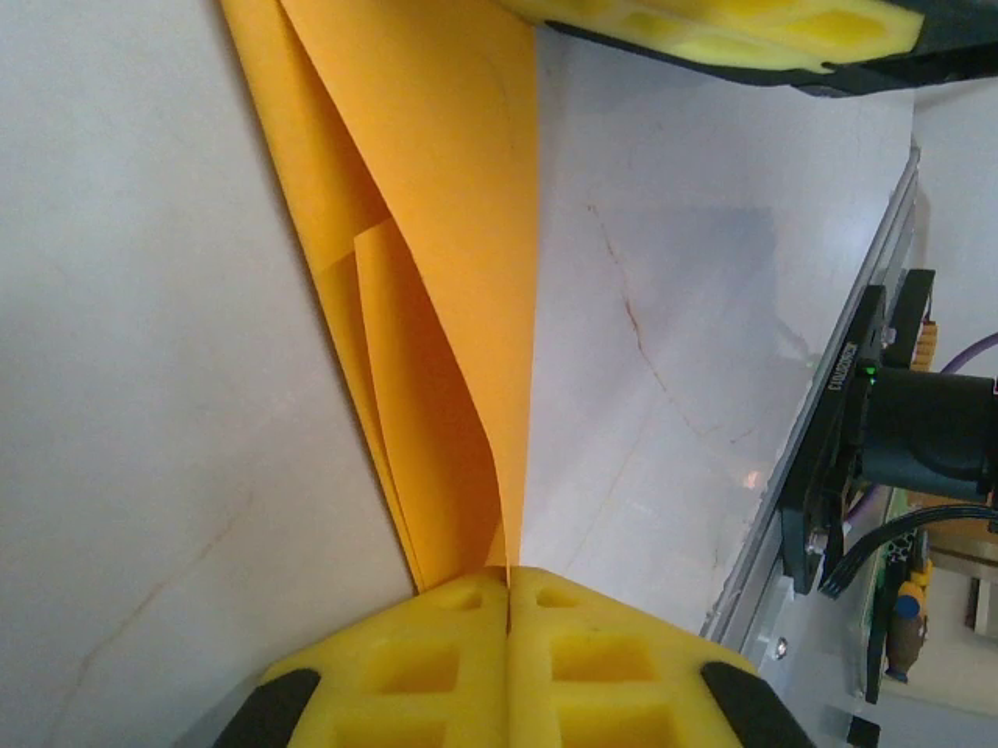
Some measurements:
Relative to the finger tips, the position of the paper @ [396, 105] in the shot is higher.
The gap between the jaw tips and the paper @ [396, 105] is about 7 centimeters.
